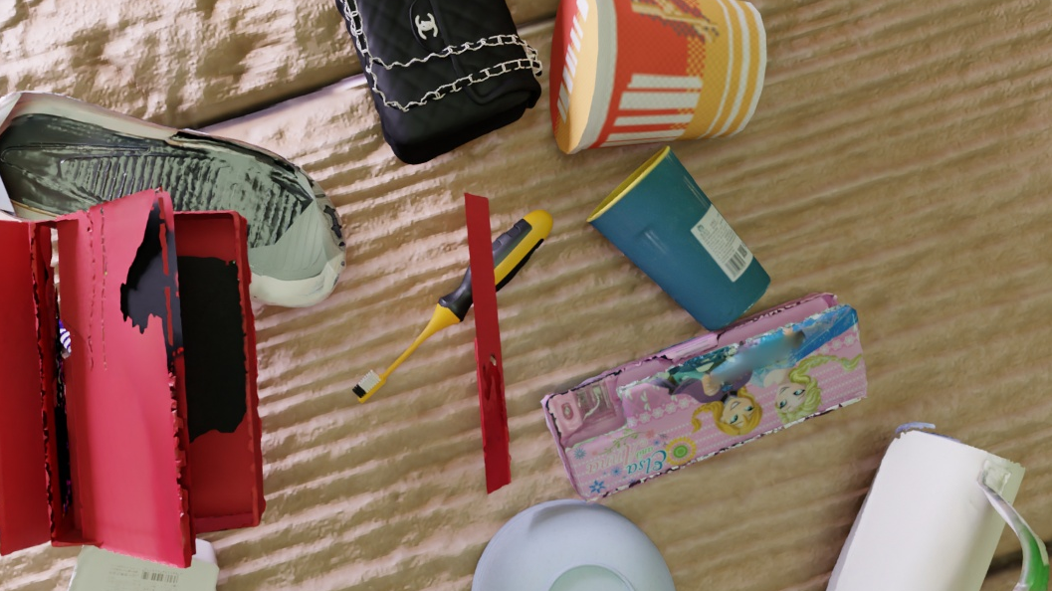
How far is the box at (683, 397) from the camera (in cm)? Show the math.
Opposite edges: (558, 452), (860, 337)
Physical size across the view ≈ 23.1 cm
Apparent size = √((860 - 558)² + (452 - 337)²) = 323 px
Focal length ≈ 910 px
Distance from the camera = focal length × physical size / apparent size = 910 × 23.1 / 323 = 65.1 cm
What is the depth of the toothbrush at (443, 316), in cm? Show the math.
Opposite edges: (546, 211), (364, 402)
Physical size across the view ≈ 19.5 cm
Apparent size = √((546 - 364)² + (402 - 211)²) = 264 px
Distance from the camera = focal length × physical size / apparent size = 910 × 19.5 / 264 = 67.2 cm
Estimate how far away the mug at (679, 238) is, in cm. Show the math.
Opposite edges: (623, 181), (751, 307)
Physical size across the view ≈ 13.0 cm
Apparent size = √((751 - 623)² + (307 - 181)²) = 180 px
Distance from the camera = focal length × physical size / apparent size = 910 × 13.0 / 180 = 65.7 cm
